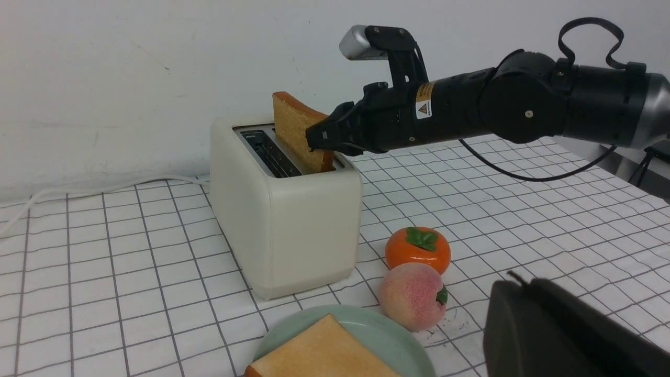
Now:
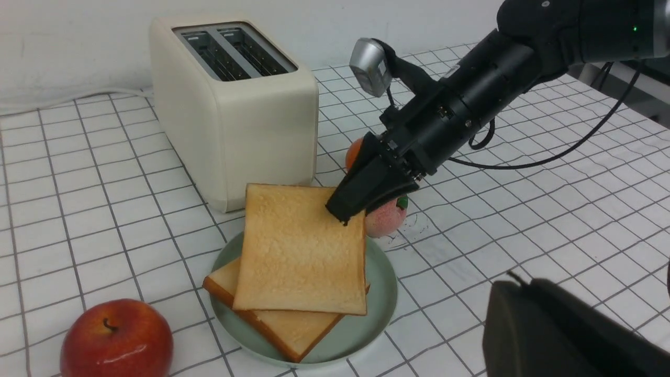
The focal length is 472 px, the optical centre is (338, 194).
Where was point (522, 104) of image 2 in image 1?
[559, 199]
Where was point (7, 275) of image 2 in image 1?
[61, 353]
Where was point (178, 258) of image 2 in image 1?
[221, 344]
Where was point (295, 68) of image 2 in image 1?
[342, 166]
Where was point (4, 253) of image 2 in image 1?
[61, 331]
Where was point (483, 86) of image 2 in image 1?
moved
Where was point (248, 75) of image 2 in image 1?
[298, 171]
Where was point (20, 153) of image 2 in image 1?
[83, 234]
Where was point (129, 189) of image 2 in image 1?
[179, 273]
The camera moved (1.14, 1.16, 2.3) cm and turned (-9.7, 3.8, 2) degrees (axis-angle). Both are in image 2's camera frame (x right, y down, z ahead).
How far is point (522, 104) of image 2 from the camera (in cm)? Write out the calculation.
In image 1: (559, 199)
Lens distortion: small
Without the rotation = (559, 199) rotated by (9.7, -3.8, -2) degrees = (523, 112)
Parallax in y = 112 − 104 = 8 px, too small to triangulate
Depth by eye ≈ 88.6 cm
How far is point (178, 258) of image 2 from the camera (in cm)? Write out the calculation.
In image 1: (221, 344)
Lens distortion: small
Without the rotation = (221, 344) rotated by (9.7, -3.8, -2) degrees = (196, 266)
Parallax in x = 196 − 178 = 18 px
Pixels from centre = 196 − 338 = -142 px
Depth = (focal length × move right − pixels from centre × move ahead) ÷ parallax = (472 × 1.14 − (-142) × 2.3) ÷ 18 = (538.08 − (-326.6)) ÷ 18 = 864.68 ÷ 18 = 48.0 cm
